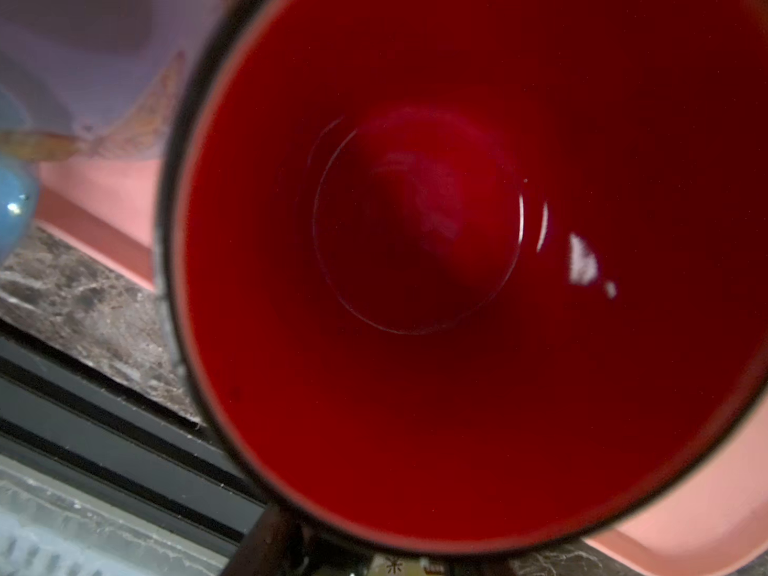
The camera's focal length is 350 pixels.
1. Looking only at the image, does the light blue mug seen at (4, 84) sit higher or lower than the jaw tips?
higher
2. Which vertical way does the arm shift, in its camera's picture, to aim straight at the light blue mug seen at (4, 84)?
up
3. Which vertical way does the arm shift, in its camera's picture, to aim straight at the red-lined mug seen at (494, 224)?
up
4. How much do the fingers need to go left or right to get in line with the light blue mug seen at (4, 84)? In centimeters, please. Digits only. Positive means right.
-5.1
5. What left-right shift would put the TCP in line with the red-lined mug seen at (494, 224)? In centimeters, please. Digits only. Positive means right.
4.4
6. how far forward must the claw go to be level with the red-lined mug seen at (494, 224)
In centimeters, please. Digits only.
5.9
